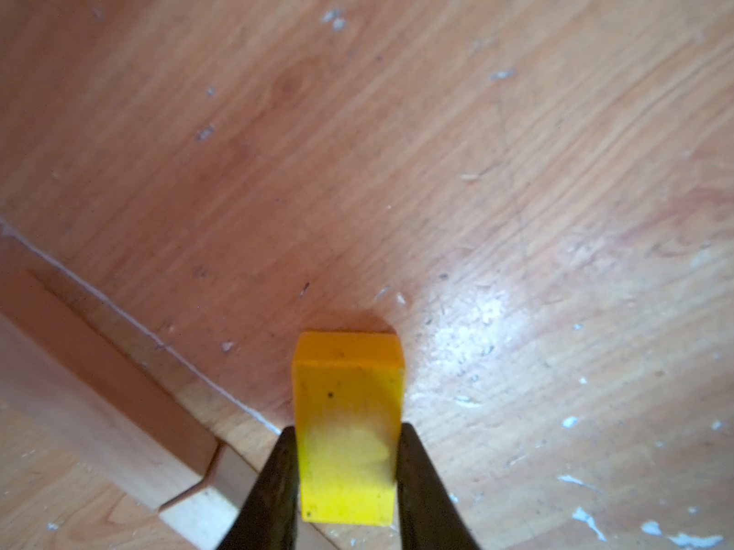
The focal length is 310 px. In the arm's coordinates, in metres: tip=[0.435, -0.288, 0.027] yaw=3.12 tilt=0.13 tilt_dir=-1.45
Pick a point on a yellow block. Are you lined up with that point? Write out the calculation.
Yellow block: at (349, 429)
Where the gripper would land: (349, 439)
Error right in the image ~ 0.000 m
Error up in the image ~ 0.012 m
Image right, in the arm's axes = (cos(yaw), sin(yaw)) = (cos(3.12), sin(3.12)) = (-1.000, 0.022)
Image up, in the arm's axes = (-sin(yaw), cos(yaw)) = (-0.022, -1.000)
Move = error right * image right + error up * image up = 0.000 * (-1.000, 0.022) + 0.012 * (-0.022, -1.000) = (0.000, -0.012) m
New position = tip + move = (0.435, -0.288) + (0.000, -0.012) = (0.435, -0.300) m
Length of the move = sqrt(0.000**2 + (-0.012)**2) = 0.012 m
Lined up (within 0.02 m)? 0.012 < 0.02, so yes
